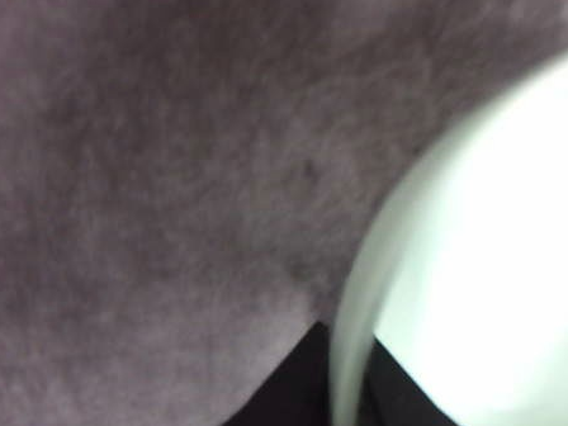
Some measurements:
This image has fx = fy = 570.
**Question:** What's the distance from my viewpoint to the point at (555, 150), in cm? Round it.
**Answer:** 13 cm.

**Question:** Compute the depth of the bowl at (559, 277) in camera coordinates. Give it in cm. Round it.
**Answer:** 14 cm.

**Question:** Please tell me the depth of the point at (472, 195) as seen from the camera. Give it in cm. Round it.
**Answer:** Roughly 13 cm.

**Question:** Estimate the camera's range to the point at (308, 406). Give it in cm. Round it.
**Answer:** 9 cm from the camera.

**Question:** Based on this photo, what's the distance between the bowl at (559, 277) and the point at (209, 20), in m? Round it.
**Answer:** Around 0.11 m.

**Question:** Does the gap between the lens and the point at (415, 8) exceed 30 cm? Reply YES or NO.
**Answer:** NO

